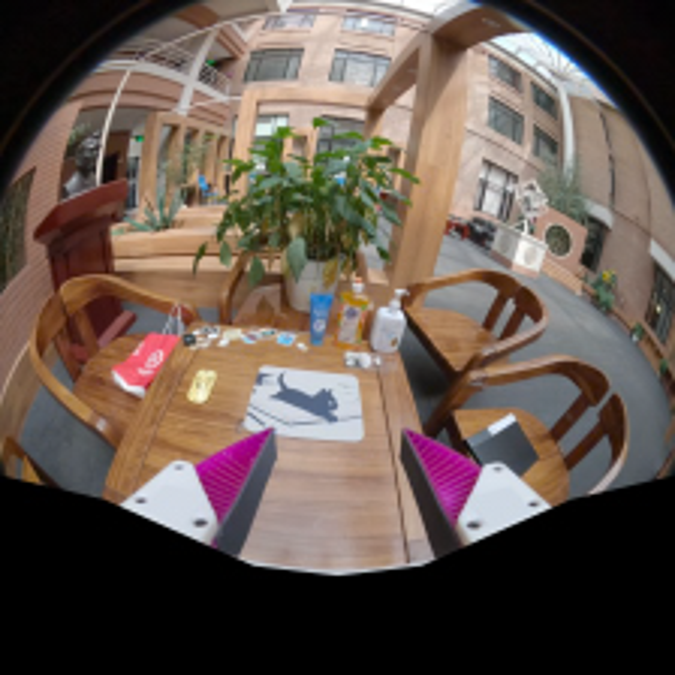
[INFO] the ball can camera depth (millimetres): not in view
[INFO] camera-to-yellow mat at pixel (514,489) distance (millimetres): not in view
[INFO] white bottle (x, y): (390,323)
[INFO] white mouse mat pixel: (314,408)
